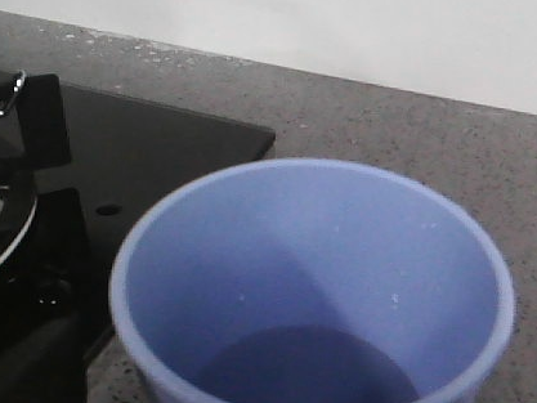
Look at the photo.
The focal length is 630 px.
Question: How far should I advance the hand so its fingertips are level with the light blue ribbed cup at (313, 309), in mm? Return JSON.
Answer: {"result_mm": 57}

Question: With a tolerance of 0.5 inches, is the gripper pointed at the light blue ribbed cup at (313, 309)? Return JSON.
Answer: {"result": false}

